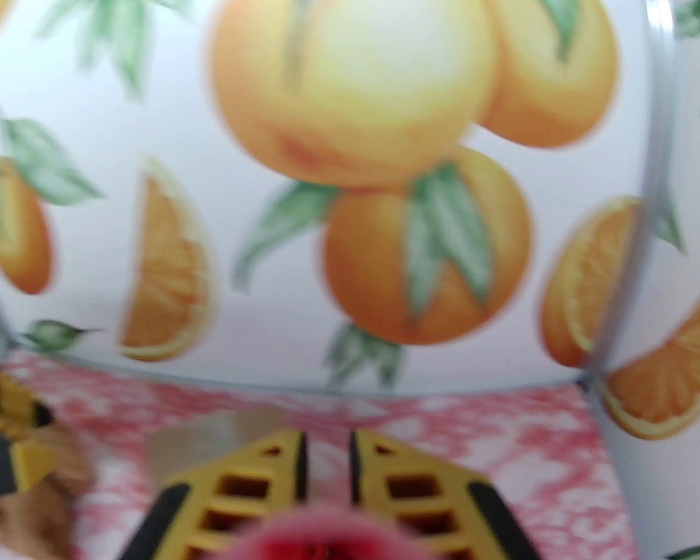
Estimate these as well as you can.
**distance from camera to point (215,115)? Roughly is fine.**
15in

**How far do you reckon point (81,300) is from point (276,131)? Roughly is fine.**
18in

**Using depth, how far is point (620,134) from point (215,115)? Roughly is fine.**
19in

**what's the real distance point (214,410) to point (188,459)
Roughly is fine.**
10in

**Check if point (620,134) is closer to camera than point (188,459). (yes/no)**
no

